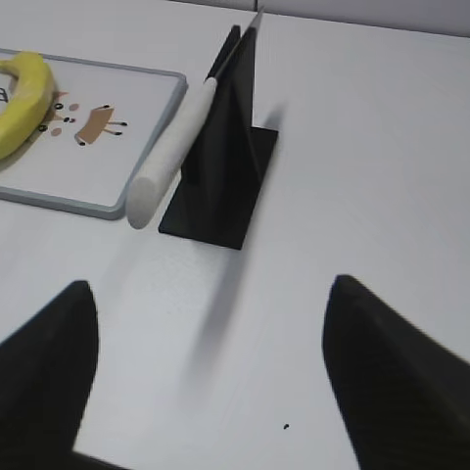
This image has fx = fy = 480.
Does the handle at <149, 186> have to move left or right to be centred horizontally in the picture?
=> Right.
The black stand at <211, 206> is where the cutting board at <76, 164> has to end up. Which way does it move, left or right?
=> Right.
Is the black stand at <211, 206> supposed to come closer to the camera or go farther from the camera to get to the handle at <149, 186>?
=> Closer.
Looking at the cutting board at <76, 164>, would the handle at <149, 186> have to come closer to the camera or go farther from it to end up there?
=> Farther.
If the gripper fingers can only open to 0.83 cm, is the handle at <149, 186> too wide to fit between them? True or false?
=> True.
